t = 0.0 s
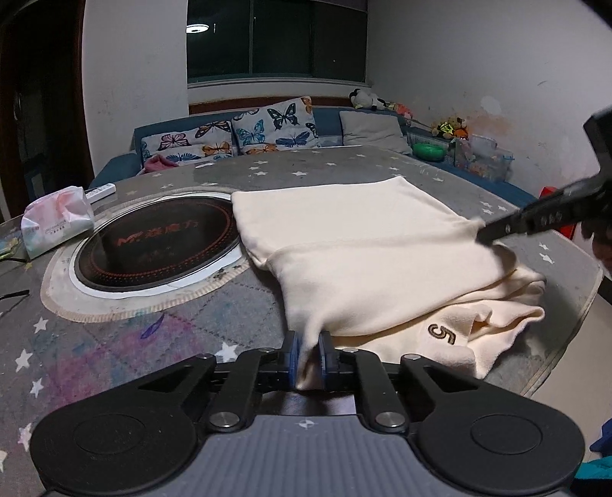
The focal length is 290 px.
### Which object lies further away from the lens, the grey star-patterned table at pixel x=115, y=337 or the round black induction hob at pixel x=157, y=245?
The round black induction hob

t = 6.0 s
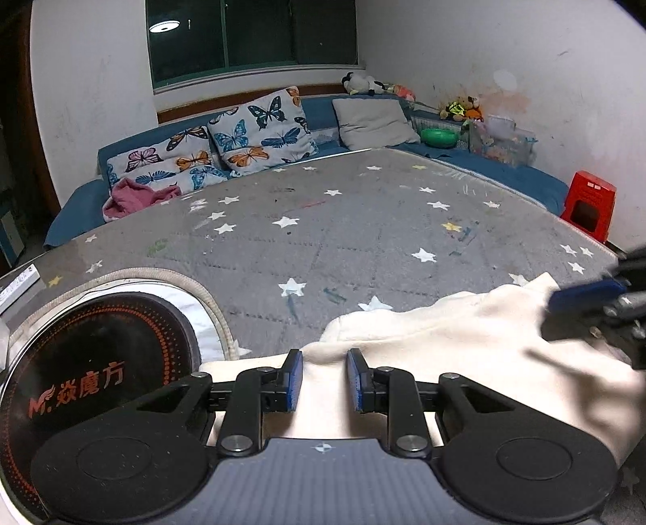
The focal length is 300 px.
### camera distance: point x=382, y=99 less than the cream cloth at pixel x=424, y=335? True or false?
False

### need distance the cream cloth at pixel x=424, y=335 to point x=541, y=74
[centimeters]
217.9 centimetres

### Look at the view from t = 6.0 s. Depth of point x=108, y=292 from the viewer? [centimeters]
25.3 centimetres

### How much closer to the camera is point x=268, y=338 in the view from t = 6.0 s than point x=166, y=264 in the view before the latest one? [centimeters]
6.4 centimetres

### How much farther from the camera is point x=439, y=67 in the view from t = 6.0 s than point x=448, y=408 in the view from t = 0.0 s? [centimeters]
176.5 centimetres

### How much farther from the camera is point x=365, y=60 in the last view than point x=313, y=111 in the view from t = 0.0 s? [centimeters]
44.8 centimetres

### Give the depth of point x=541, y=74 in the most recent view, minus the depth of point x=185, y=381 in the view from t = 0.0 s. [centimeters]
110.8 centimetres

